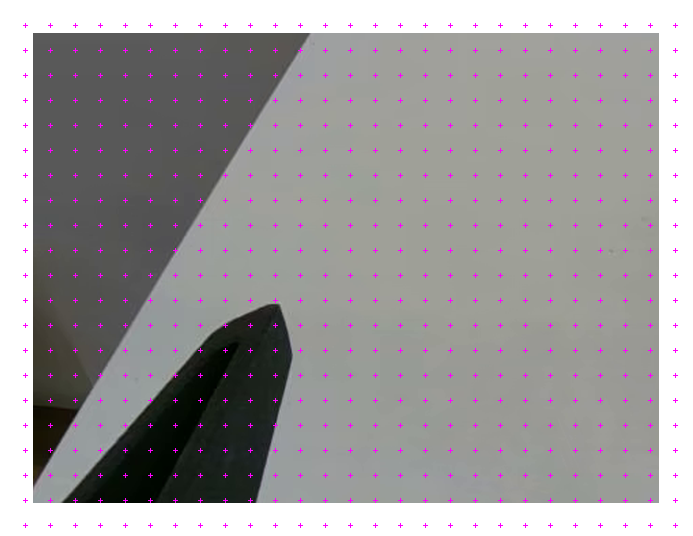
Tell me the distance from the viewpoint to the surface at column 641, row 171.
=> about 49.2 cm
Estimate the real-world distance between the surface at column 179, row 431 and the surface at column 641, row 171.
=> about 44.2 cm
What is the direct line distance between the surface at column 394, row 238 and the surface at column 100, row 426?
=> about 16.7 cm
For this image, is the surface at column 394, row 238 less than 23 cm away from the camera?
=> nope
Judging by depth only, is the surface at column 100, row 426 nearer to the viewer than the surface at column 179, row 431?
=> nope
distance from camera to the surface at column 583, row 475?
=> about 33.4 cm
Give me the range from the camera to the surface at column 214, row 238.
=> about 47.8 cm
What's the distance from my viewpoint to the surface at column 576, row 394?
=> about 36.7 cm
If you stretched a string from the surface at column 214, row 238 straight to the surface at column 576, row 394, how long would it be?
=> about 20.7 cm
